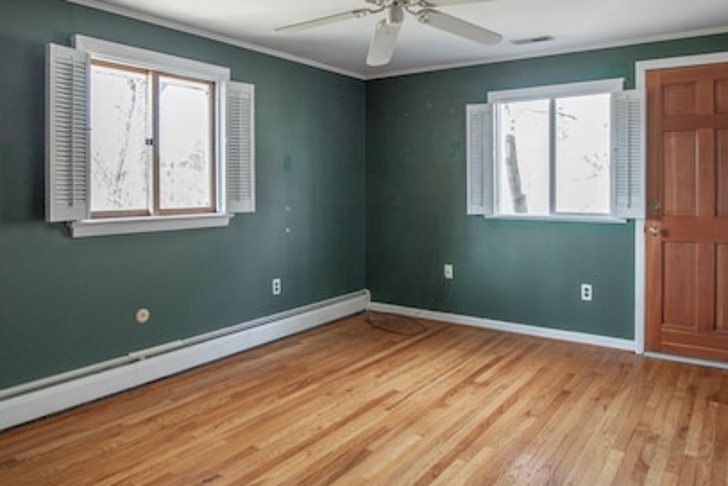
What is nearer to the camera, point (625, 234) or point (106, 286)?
point (106, 286)

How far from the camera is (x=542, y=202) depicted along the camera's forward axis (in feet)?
14.8

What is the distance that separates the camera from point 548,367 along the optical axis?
12.6ft

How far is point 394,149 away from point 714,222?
9.22 feet

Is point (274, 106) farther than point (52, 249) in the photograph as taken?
Yes

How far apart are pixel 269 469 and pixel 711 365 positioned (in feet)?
10.4

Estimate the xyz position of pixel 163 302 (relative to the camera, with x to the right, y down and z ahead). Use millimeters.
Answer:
(-1352, 393, 3731)

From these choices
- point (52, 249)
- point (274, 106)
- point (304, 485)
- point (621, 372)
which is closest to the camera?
point (304, 485)

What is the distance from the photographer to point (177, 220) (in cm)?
374

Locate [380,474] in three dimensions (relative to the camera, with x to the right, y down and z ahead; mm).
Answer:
(77, 1032, 2501)

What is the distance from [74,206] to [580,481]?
297cm

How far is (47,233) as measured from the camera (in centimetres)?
311

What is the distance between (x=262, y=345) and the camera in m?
4.40

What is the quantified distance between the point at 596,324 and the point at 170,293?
325 cm

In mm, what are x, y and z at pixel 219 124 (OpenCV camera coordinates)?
(-1077, -897, 3973)

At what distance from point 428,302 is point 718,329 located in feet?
7.82

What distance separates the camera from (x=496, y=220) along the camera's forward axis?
4.73 meters

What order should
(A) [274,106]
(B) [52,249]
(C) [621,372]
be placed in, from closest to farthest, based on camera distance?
(B) [52,249] < (C) [621,372] < (A) [274,106]

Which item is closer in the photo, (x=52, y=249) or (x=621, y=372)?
(x=52, y=249)

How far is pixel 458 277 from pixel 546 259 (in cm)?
86

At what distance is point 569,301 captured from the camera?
4391mm

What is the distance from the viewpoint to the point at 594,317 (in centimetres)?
429

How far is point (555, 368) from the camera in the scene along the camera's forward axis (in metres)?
3.80
